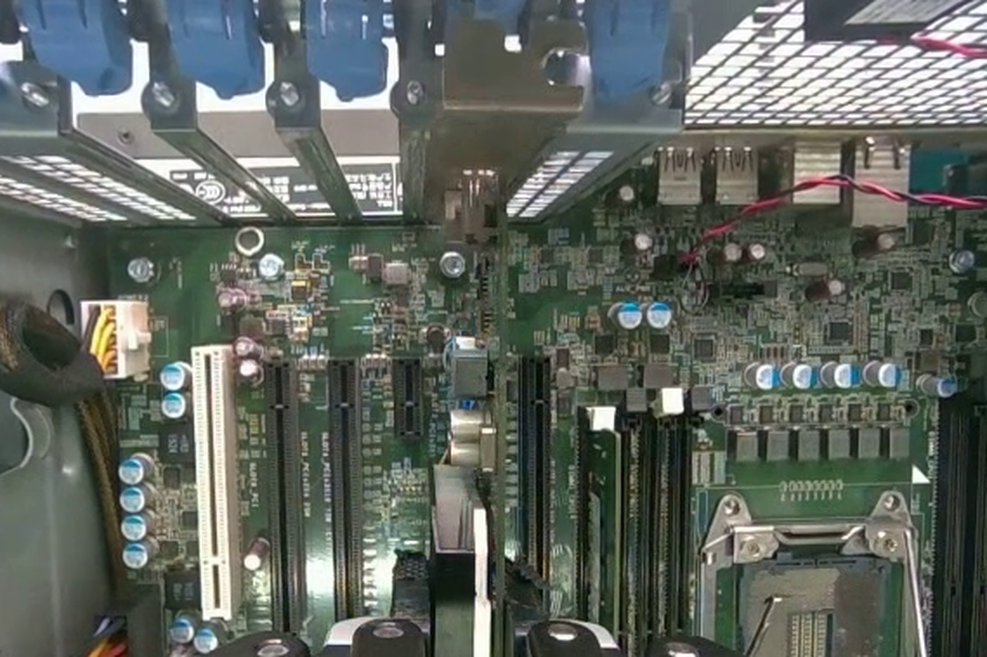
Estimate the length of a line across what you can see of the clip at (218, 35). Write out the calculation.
Real size: about 1.2 cm
Edges: (173, 44), (258, 28)
Apparent size = sqrt((258 - 173)^2 + (44 - 28)^2) = 86 px
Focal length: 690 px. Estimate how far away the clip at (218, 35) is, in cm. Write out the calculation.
Distance from the camera = focal length * real size / apparent size = 690 * 1.2 / 86 = 9.6 cm
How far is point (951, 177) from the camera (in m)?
0.220
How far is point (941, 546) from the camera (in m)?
0.230
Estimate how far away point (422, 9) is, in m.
0.102
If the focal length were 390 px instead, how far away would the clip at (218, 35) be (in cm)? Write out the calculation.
Distance from the camera = focal length * real size / apparent size = 390 * 1.2 / 86 = 5.4 cm
